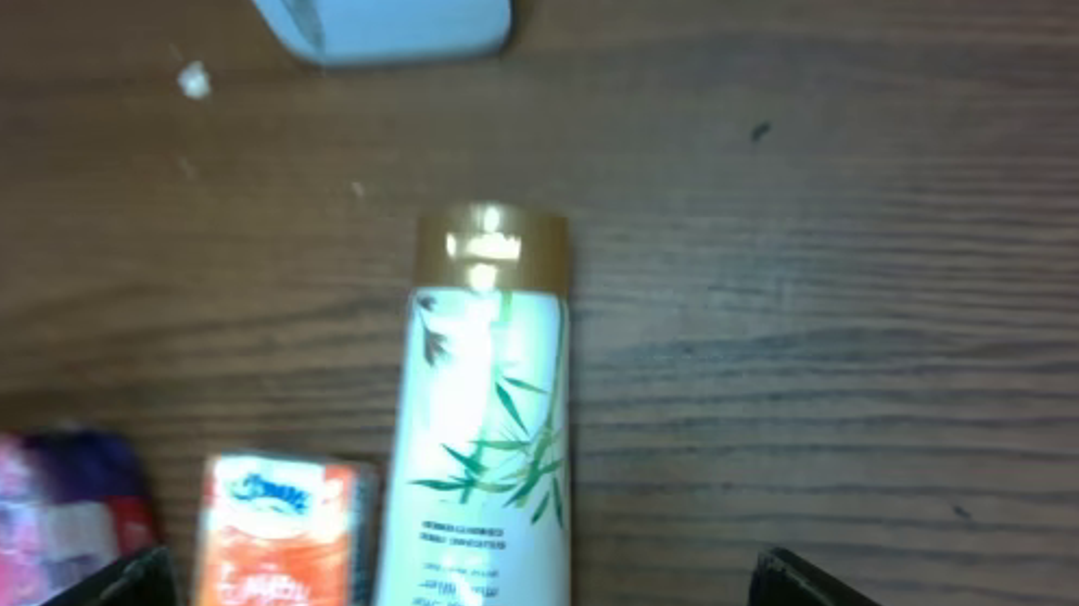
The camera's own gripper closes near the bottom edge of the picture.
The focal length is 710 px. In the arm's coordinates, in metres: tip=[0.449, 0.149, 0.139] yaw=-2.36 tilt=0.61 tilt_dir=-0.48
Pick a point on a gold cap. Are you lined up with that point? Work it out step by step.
Gold cap: pixel (491, 244)
Where the gripper would land if lowered straight down: (540, 504)
Error right in the image ≈ -0.012 m
Error up in the image ≈ 0.076 m
Image right, in the arm's axes = (cos(yaw), sin(yaw)) = (cos(-2.36), sin(-2.36)) = (-0.710, -0.704)
Image up, in the arm's axes = (-sin(yaw), cos(yaw)) = (0.704, -0.710)
Move = error right · image right + error up · image up = -0.012 · (-0.710, -0.704) + 0.076 · (0.704, -0.710) = (0.062, -0.046) m
Target = tip + move = (0.449, 0.149) + (0.062, -0.046) = (0.511, 0.103) m
Length of the move = √(0.062² + (-0.046)²) = 0.077 m
Lined up (within 0.02 m)? 0.077 ≥ 0.02, so no
